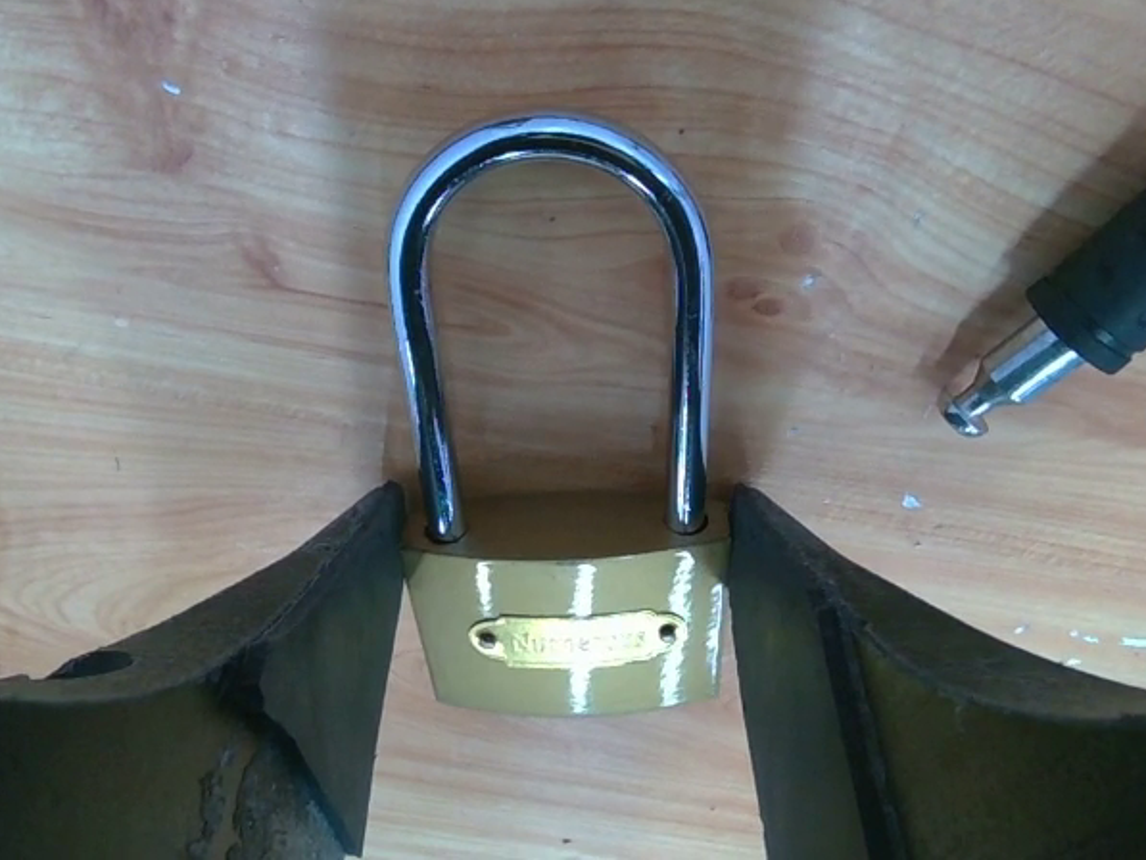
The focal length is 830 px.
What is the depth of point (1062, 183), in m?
0.114
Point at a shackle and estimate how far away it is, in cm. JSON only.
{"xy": [569, 139], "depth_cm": 11.0}
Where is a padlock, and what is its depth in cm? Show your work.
Position in the image: (569, 596)
Edge pixels: (414, 422), (707, 407)
Size in the image = √((707 − 414)² + (422 − 407)²) = 293 px
Physical size ≈ 4.7 cm
Distance = focal length × physical size ÷ size in the image = 830 × 4.7 ÷ 293 = 13.3 cm
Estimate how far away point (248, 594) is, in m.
0.094
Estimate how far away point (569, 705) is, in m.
0.150
